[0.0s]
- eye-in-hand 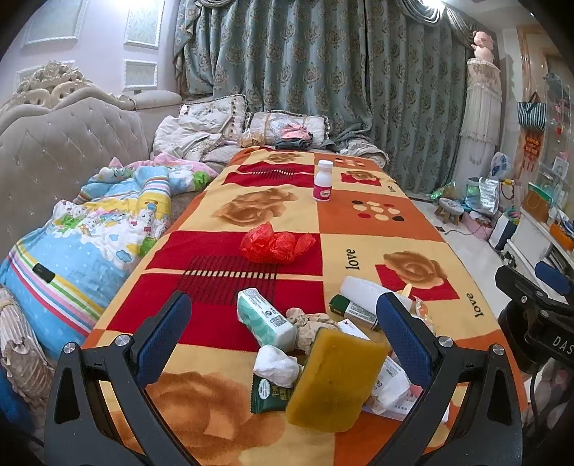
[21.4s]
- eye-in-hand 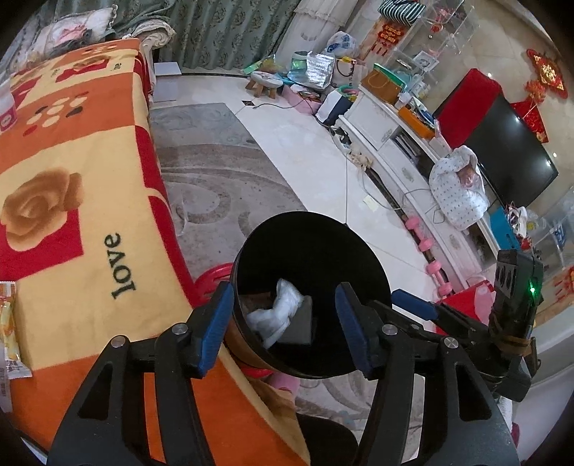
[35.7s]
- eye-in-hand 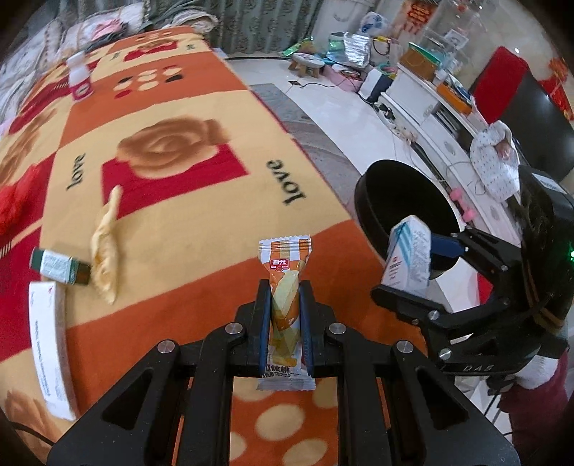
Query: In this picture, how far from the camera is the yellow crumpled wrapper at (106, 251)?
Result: 0.135 meters
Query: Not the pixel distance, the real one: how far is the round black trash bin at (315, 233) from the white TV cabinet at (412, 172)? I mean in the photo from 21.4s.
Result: 1.266 meters
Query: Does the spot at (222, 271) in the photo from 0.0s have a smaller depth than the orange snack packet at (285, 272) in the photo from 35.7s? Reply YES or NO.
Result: NO
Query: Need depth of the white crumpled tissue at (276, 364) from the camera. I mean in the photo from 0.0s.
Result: 0.176 meters
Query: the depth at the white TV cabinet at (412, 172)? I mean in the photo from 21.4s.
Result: 1.215 meters
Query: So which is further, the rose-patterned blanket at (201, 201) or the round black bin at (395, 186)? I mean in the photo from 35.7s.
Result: the round black bin
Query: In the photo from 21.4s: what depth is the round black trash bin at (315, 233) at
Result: 0.302 meters
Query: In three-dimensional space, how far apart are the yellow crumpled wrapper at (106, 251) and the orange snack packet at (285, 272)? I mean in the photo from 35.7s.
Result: 0.145 meters
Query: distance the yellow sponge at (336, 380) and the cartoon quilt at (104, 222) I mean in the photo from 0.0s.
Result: 0.814 meters
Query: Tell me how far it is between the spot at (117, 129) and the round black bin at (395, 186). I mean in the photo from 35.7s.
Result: 0.457 meters
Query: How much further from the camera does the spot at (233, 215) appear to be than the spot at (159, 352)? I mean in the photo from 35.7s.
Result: 0.133 meters
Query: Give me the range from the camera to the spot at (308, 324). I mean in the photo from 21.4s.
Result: 0.353 meters
